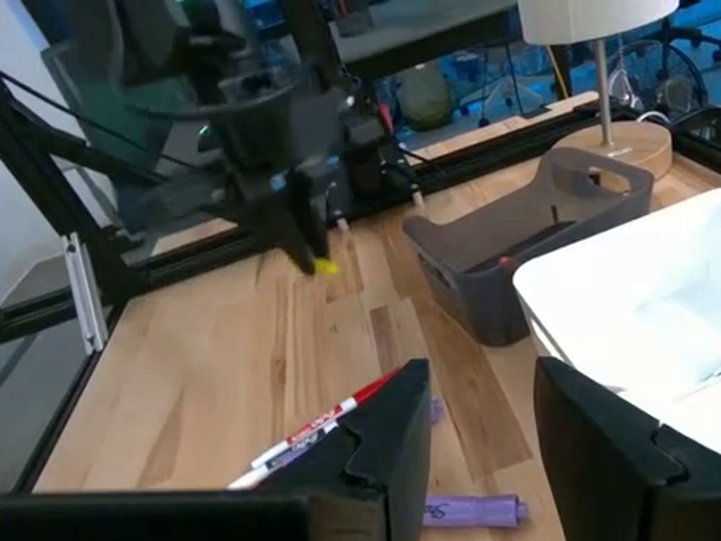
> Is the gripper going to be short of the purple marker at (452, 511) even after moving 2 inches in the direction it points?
yes
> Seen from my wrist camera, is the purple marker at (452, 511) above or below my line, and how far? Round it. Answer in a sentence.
The up/down move of the end effector in its own frame that lines it up with the purple marker at (452, 511) is 7 inches down.
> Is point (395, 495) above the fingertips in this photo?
No.
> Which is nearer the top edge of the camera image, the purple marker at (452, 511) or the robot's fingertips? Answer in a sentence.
The robot's fingertips are nearer the top of the camera image than the purple marker at (452, 511).
